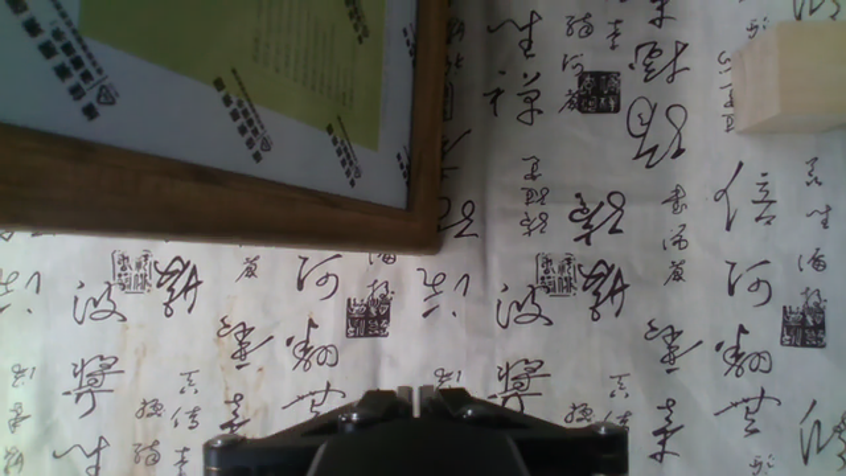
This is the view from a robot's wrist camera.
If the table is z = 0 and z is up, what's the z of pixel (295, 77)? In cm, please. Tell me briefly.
Measured up from the table, pixel (295, 77) is at 14.6 centimeters.
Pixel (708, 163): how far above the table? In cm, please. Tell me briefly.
Measured up from the table, pixel (708, 163) is at 0.0 centimeters.
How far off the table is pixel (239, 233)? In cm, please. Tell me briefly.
Relative to the table, the height of pixel (239, 233) is 18.3 centimeters.
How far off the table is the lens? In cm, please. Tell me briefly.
The camera is 42.9 centimeters above the table.
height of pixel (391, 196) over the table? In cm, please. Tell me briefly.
Pixel (391, 196) is 4.9 centimeters above the table.
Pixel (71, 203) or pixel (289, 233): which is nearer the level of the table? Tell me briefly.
The one that's lower is pixel (289, 233).
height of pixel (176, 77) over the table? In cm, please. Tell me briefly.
Relative to the table, the height of pixel (176, 77) is 21.1 centimeters.
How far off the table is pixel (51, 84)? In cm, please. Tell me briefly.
Measured up from the table, pixel (51, 84) is at 25.3 centimeters.
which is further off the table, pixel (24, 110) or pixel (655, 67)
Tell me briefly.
Of pixel (24, 110) and pixel (655, 67), pixel (24, 110) is higher.
